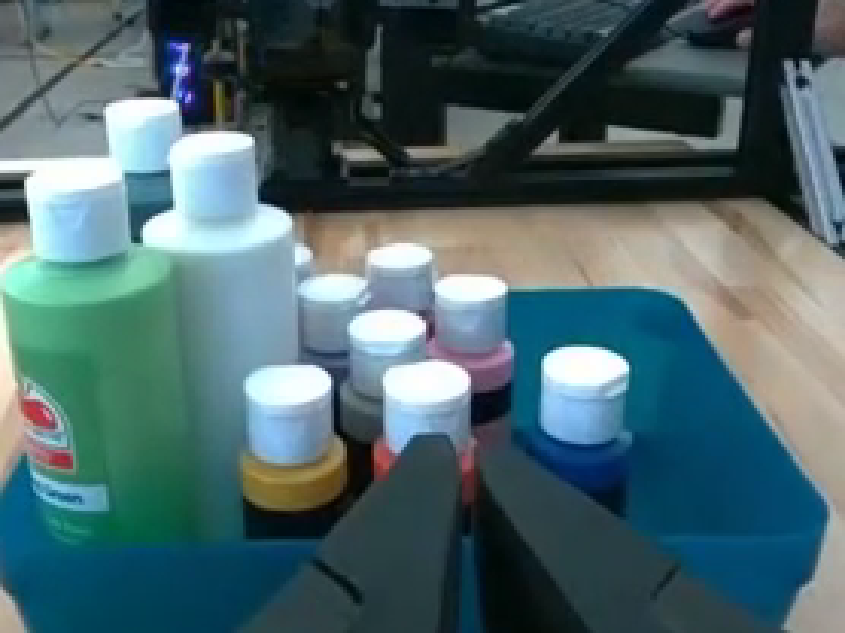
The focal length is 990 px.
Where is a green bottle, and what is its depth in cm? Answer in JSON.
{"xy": [92, 293], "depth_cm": 26.7}
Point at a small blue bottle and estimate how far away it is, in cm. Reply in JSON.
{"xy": [597, 400], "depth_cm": 30.0}
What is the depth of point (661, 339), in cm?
42.6
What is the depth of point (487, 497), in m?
0.094
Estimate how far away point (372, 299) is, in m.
0.361
